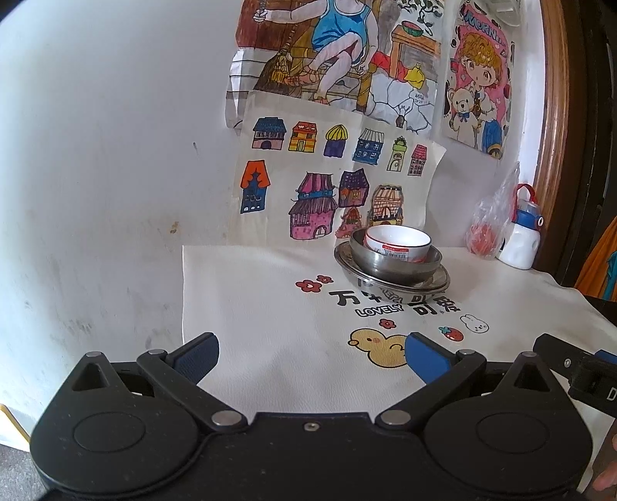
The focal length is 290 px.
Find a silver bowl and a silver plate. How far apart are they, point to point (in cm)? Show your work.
Silver bowl: at (393, 270), depth ≈ 33.4 cm
Silver plate: at (401, 295), depth ≈ 33.9 cm
Difference in the image plane ≈ 3.3 cm
Depth difference = 33.9 - 33.4 = 0.5 cm
Distance = sqrt(difference in the image plane^2 + depth difference^2) = sqrt(3.3^2 + 0.5^2) = 3.3 cm
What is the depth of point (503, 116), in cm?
53.1
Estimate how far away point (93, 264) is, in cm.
35.9
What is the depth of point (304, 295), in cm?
33.8
